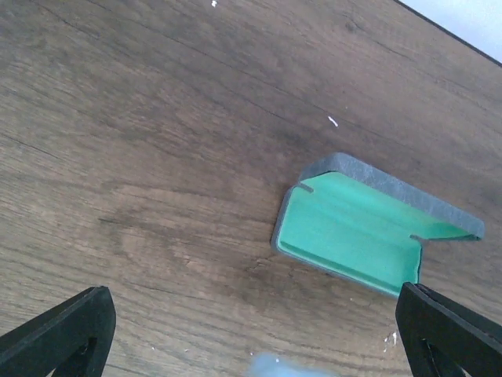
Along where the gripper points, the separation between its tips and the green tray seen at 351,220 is 20.2 cm.
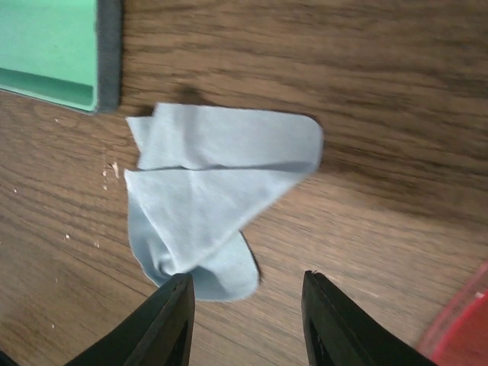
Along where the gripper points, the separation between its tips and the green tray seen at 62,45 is 12.6 cm.
